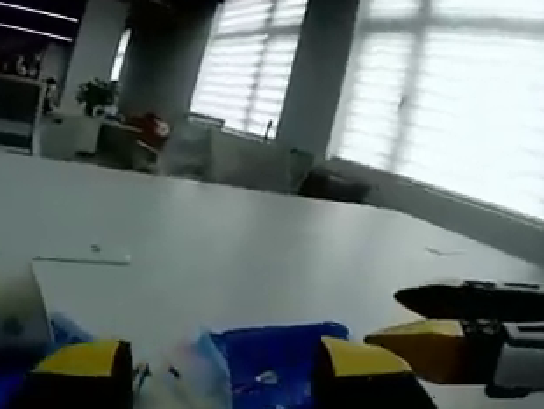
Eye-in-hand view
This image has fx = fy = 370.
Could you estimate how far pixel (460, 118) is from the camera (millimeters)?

The camera is 2005 mm from pixel (460, 118).

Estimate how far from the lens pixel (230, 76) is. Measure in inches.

Approximately 156 in.

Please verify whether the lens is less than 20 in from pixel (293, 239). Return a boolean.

false

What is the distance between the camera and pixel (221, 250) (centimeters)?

Roughly 57 cm from the viewpoint.

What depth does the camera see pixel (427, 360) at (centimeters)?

15 cm from the camera.

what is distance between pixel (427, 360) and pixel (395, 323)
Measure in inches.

13 in or so.

